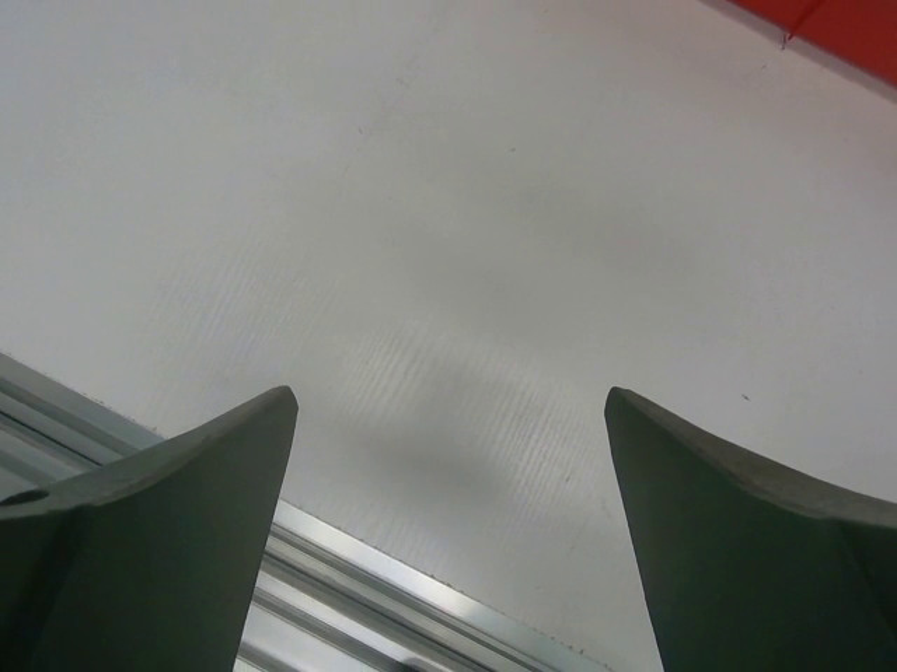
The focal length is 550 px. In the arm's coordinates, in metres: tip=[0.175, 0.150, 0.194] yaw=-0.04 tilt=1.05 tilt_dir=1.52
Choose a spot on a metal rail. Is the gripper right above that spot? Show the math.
Metal rail: pixel (351, 588)
Spot straight below the gripper: (442, 422)
Error right in the picture ≈ -0.052 m
Error up in the picture ≈ -0.096 m
Picture right, in the arm's axes = (cos(yaw), sin(yaw)) = (cos(-0.04), sin(-0.04)) = (0.999, -0.040)
Picture up, in the arm's axes = (-sin(yaw), cos(yaw)) = (0.040, 0.999)
Move = error right * picture right + error up * picture up = -0.052 * (0.999, -0.040) + (-0.096) * (0.040, 0.999) = (-0.056, -0.094) m
Target = tip + move = (0.175, 0.150) + (-0.056, -0.094) = (0.119, 0.056) m
Distance to move = sqrt((-0.056)^2 + (-0.094)^2) = 0.109 m
Lined up (within 0.02 m)? 0.109 >= 0.02, so no
